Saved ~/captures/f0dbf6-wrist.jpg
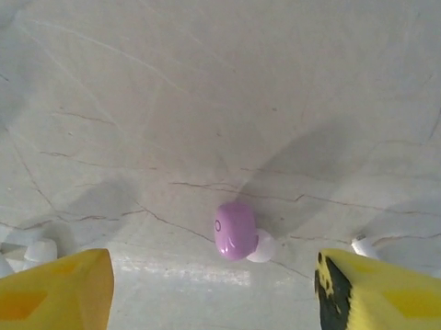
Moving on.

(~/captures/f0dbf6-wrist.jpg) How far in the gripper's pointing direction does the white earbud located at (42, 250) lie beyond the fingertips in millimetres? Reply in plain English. Along the gripper's pointing direction, the white earbud located at (42, 250) lies ahead of the fingertips by 37 mm.
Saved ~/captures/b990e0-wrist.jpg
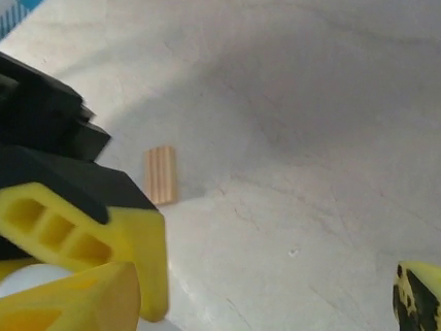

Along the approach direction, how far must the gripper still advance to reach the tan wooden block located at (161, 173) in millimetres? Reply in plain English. The approach depth from the fingertips to the tan wooden block located at (161, 173) is about 280 mm.
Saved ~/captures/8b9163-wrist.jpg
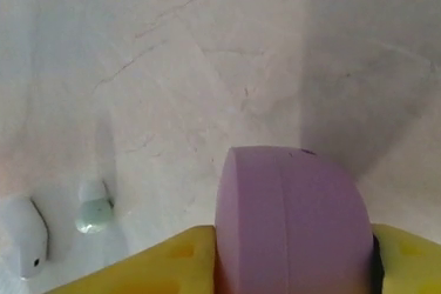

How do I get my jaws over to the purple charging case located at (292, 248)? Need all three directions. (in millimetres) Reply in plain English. Getting the fingertips onto the purple charging case located at (292, 248) requires moving 0 mm left, 16 mm up and 14 mm back.
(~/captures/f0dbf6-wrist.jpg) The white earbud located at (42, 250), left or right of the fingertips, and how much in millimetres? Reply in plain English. The left/right displacement of the white earbud located at (42, 250) relative to the tool tip is 66 mm left.
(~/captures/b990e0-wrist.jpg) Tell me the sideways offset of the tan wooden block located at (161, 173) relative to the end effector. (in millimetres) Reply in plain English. The side offset from the fingertips to the tan wooden block located at (161, 173) works out to 102 mm left.
